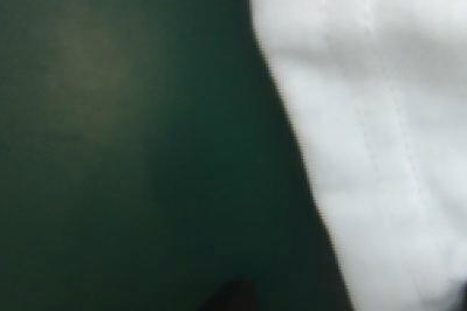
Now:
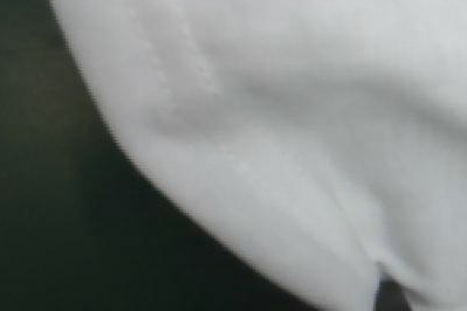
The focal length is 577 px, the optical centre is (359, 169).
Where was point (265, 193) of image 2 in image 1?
[390, 146]
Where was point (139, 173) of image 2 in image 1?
[276, 116]
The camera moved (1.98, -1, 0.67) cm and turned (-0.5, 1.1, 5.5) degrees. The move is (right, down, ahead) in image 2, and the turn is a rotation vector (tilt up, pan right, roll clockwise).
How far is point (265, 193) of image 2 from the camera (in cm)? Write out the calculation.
In image 1: (390, 146)
Lens distortion: small
Corrected for the turn = (390, 146) rotated by (0.5, -1.1, -5.5) degrees = (376, 139)
Disparity in x = 376 - 265 = 111 px
Pixels from centre = 376 - 359 = 17 px
Depth = (focal length * move right - pixels from centre * move ahead) / disparity = (577 * 1.98 - 17 * 0.67) / 111 = (1142.46 - 11.39) / 111 = 1131.07 / 111 = 10.2 cm
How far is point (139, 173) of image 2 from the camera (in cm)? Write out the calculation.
In image 1: (276, 116)
Lens distortion: small
Corrected for the turn = (276, 116) rotated by (0.5, -1.1, -5.5) degrees = (260, 120)
Disparity in x = 260 - 139 = 121 px
Pixels from centre = 260 - 359 = -99 px
Depth = (focal length * move right - pixels from centre * move ahead) / disparity = (577 * 1.98 - (-99) * 0.67) / 121 = (1142.46 - (-66.33)) / 121 = 1208.79 / 121 = 10.0 cm
